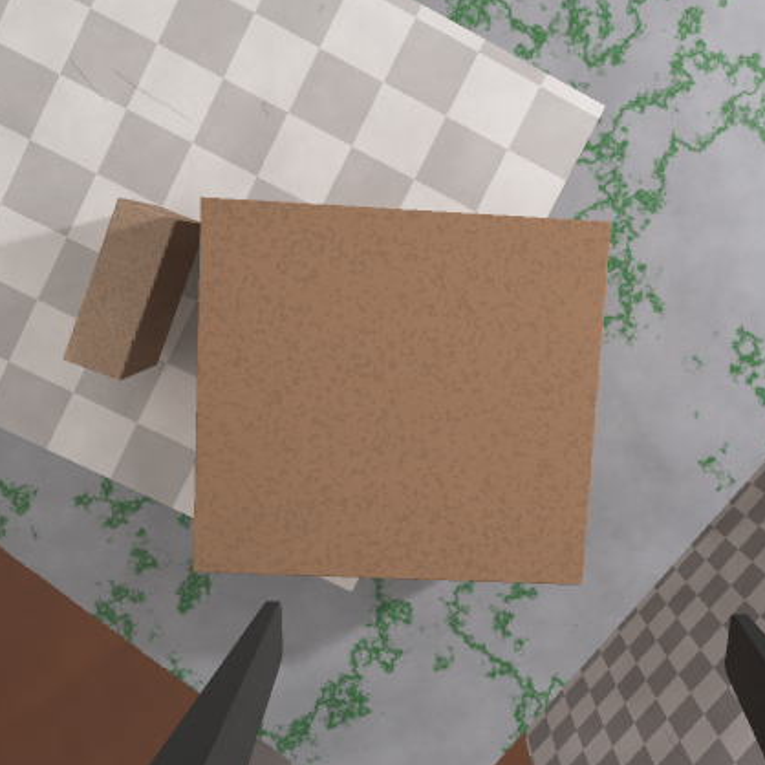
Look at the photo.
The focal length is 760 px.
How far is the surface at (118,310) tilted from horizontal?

0°

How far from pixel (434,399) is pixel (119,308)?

16.7 cm

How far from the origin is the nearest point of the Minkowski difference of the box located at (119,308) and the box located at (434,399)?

2.2 cm

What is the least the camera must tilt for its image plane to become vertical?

80°

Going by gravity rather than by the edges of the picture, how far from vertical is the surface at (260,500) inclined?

90°

